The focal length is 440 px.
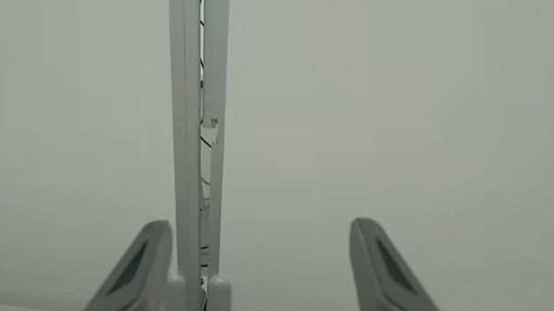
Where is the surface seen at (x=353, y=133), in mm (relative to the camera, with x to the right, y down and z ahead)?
(102, -30, 598)

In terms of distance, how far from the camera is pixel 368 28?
21.42 inches

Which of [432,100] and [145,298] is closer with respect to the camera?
[145,298]

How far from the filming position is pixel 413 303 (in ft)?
0.263

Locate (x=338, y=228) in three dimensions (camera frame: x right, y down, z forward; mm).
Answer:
(90, 107, 658)

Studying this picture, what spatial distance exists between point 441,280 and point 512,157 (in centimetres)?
21.3

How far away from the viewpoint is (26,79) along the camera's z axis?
58.7 centimetres

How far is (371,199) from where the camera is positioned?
0.636 m

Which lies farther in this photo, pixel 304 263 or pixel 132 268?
pixel 304 263

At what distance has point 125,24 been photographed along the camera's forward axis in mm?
556

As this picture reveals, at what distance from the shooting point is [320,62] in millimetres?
566

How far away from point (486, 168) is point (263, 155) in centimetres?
29.8

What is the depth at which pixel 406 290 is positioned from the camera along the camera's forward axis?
3.27 inches

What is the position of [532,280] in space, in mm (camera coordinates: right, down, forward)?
(374, 184, 660)

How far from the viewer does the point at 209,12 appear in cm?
55.4

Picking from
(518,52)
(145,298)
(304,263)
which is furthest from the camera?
(304,263)

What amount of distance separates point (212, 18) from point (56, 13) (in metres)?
0.201

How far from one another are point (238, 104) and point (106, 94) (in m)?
0.182

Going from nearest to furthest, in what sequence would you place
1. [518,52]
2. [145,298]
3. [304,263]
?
[145,298]
[518,52]
[304,263]

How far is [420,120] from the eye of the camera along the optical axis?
0.583 m

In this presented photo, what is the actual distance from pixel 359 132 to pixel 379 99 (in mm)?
50

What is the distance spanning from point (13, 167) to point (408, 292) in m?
0.699

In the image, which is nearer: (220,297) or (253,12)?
(253,12)
